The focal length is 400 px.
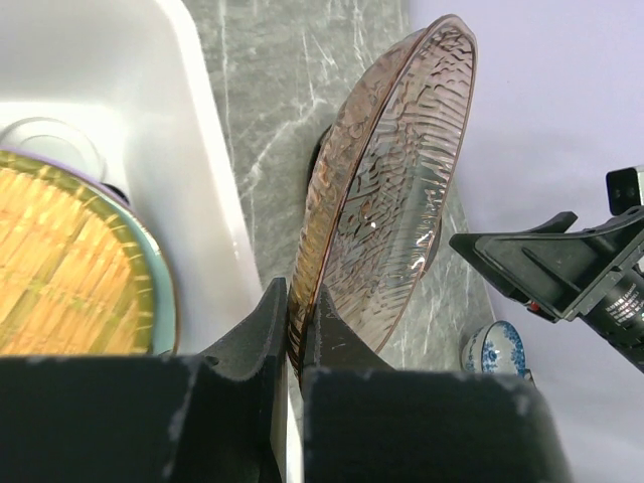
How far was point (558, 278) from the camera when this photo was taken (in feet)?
0.956

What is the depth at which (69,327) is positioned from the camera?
21.9 cm

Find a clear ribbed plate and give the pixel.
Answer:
(387, 201)

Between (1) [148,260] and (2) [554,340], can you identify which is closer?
(1) [148,260]

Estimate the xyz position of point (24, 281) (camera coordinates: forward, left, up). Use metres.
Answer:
(0.213, 0.162, -0.020)

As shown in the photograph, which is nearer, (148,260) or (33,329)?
(33,329)

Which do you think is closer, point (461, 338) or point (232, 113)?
point (232, 113)

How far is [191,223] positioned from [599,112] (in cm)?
55.9

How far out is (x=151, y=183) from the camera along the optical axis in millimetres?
295

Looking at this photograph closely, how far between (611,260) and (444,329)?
33.1 centimetres

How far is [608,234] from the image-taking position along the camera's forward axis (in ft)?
0.924

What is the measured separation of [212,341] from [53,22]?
0.215m

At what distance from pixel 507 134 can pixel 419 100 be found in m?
0.524

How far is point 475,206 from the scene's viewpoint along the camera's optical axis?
69.2 cm

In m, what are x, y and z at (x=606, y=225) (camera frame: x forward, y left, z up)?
(0.285, -0.209, 0.013)

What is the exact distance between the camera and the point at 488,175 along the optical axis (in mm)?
659

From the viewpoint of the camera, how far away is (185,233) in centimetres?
26.5

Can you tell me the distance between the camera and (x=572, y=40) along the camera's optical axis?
0.527 meters
